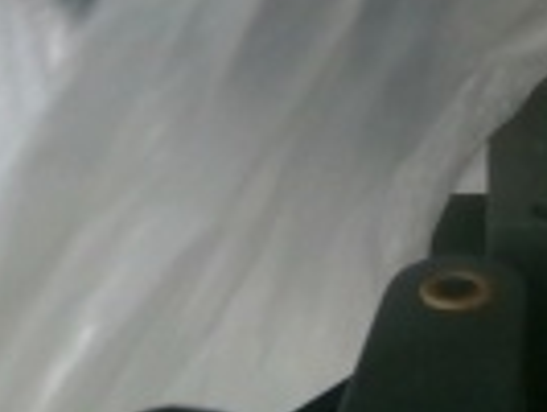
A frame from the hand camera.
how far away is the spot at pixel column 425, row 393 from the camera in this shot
6.1 centimeters

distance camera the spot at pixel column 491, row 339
6.4 centimeters

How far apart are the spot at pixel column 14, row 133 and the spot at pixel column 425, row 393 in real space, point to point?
11.0 centimeters

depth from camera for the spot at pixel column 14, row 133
15.5 centimeters

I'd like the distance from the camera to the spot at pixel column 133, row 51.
15.1 centimeters

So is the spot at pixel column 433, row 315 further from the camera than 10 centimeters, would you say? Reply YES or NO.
NO

